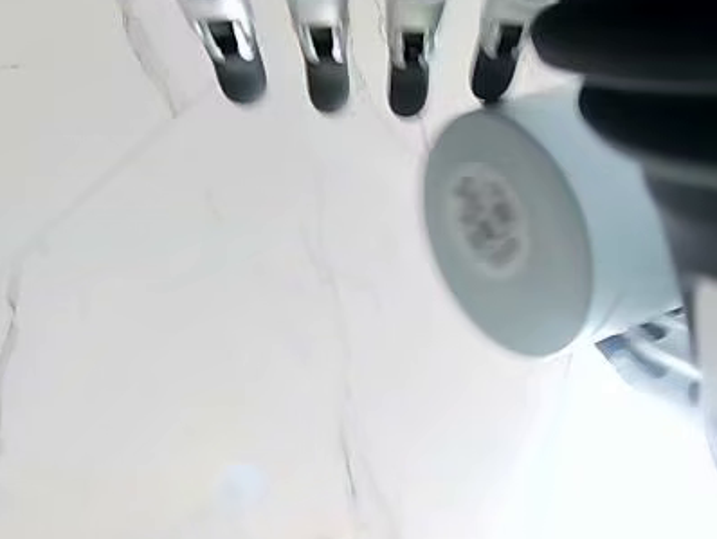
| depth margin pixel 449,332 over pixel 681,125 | 89.5 cm. |
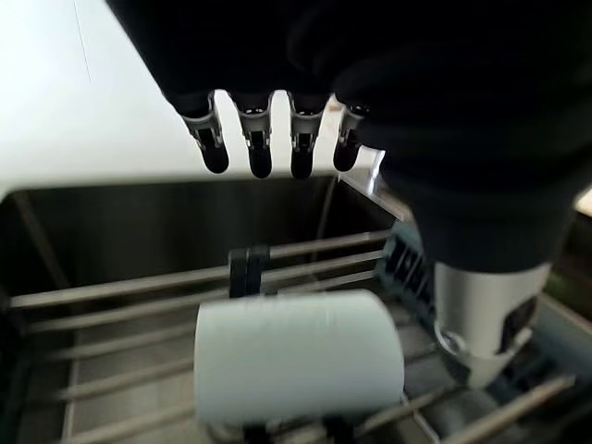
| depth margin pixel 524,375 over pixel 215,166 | 4.1 cm. |
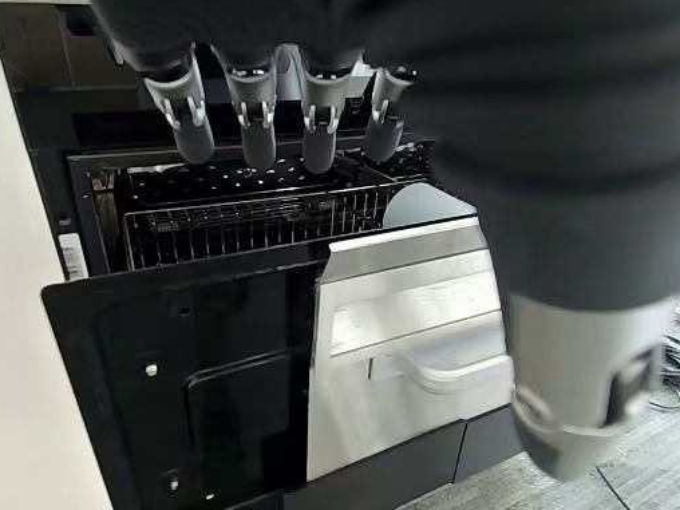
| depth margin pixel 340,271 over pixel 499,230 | 17.8 cm. |
